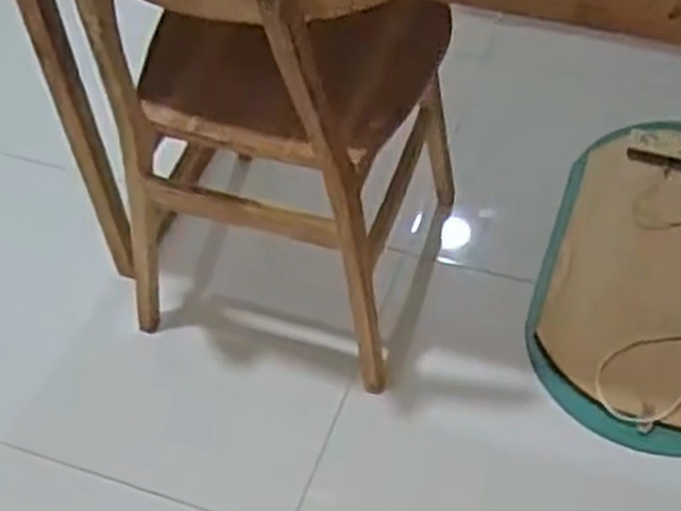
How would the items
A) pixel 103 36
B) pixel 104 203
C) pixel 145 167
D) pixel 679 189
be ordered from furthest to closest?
pixel 679 189
pixel 104 203
pixel 145 167
pixel 103 36

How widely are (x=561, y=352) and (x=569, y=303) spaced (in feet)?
0.369

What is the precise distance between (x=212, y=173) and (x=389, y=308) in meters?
0.487

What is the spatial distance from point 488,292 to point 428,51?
0.476 metres

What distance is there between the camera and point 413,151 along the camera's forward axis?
1504mm

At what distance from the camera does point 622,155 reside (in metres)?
1.826

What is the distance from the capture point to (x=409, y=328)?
5.219 ft

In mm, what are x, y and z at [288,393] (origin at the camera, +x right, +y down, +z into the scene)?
(-88, 235, 1500)

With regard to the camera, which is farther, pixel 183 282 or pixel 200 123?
pixel 183 282

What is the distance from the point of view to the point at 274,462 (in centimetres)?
143.5

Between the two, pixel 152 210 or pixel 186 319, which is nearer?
pixel 152 210

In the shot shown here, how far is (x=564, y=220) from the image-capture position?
1.734m

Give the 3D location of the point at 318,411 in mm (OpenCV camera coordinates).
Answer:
(-38, 262, 1480)

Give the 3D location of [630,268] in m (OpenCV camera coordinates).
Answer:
(0.525, 0.025, 1.625)

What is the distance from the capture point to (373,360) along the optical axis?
1478 millimetres

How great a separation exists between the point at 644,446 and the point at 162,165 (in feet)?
2.977

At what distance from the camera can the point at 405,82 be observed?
1377mm

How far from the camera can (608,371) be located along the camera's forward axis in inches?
58.46

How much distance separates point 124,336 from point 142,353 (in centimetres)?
5.4

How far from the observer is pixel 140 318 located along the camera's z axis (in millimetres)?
1591

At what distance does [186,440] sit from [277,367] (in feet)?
0.646

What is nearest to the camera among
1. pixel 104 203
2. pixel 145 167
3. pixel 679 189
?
pixel 145 167

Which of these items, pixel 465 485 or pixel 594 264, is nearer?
pixel 465 485
